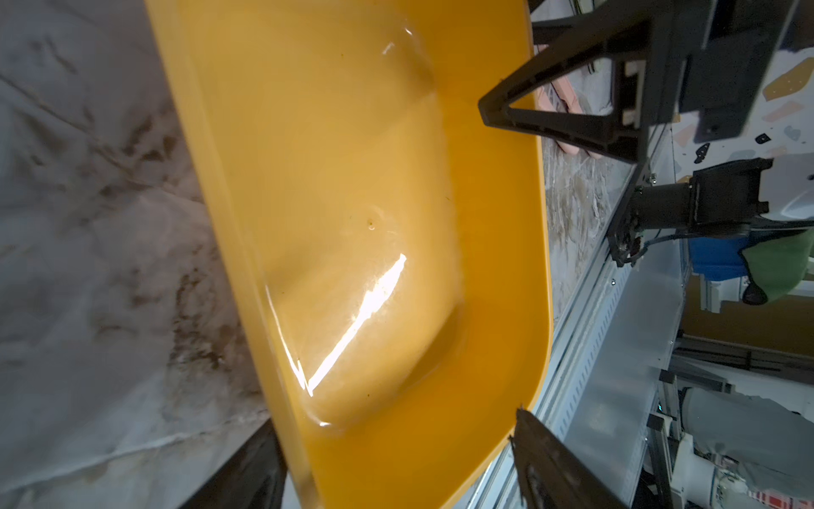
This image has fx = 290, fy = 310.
Which way should I jog the tool to line it up with the yellow tray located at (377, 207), left or right?
Answer:
Left
Along the direction of approach, how far does the yellow tray lie ahead of the tips (mm)?
Answer:
98 millimetres
Operator here: in the gripper camera, should I jog up or down to aim at the yellow tray?
Answer:
Up
